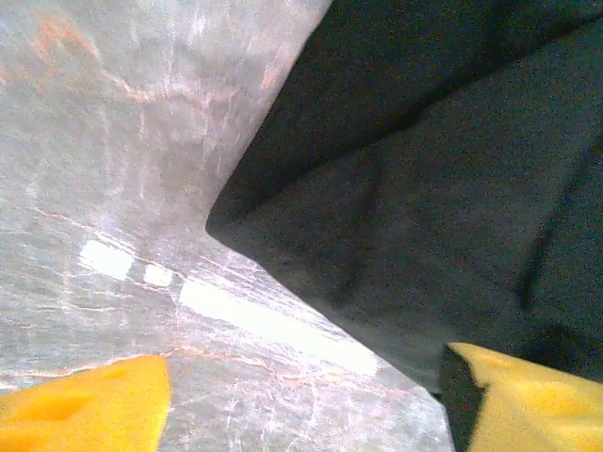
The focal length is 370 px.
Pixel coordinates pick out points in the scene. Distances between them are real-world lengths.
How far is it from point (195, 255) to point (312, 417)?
0.109 meters

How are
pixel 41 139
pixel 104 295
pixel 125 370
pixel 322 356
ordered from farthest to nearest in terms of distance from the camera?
pixel 322 356 → pixel 104 295 → pixel 41 139 → pixel 125 370

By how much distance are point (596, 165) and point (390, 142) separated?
3.66 inches

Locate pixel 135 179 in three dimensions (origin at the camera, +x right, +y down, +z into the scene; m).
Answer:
(-0.062, -0.018, 0.141)

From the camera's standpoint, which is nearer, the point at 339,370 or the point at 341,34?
the point at 341,34

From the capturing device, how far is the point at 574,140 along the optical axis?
0.511 feet

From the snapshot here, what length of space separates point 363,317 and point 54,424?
0.423 ft

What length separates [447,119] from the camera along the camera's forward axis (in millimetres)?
147

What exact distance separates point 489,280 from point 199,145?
14.1 cm

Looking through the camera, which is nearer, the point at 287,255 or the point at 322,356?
the point at 287,255

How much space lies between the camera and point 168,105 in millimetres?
134

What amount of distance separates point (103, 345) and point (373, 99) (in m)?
0.155

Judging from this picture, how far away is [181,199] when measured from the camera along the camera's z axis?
0.146 metres

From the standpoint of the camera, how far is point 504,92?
147 mm

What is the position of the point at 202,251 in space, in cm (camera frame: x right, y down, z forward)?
(-4.0, 1.0, 15.5)

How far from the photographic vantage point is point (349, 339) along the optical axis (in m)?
0.180

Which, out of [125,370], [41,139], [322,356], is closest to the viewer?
[125,370]

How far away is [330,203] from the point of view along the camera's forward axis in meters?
0.149

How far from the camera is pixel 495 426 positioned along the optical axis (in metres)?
0.069

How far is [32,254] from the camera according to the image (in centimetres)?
14.6

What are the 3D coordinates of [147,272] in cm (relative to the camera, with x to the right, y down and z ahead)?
(-6.2, 1.9, 15.4)

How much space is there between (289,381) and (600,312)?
15.5 cm

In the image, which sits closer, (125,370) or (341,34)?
(125,370)
